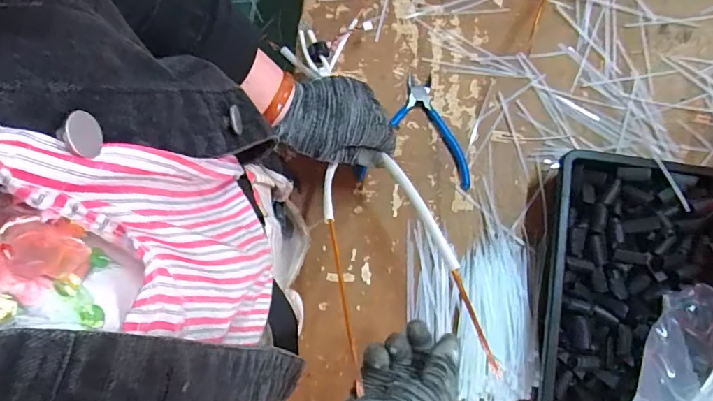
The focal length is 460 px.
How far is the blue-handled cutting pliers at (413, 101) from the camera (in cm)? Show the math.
Opposite edges: (354, 169), (469, 169)
Actual span across the line of sight ≈ 14.1 cm
Span in pixels = 469 − 354 = 115 px
Distance from the camera = focal length × actual span ÷ span in pixels = 460 × 14.1 ÷ 115 = 56.4 cm
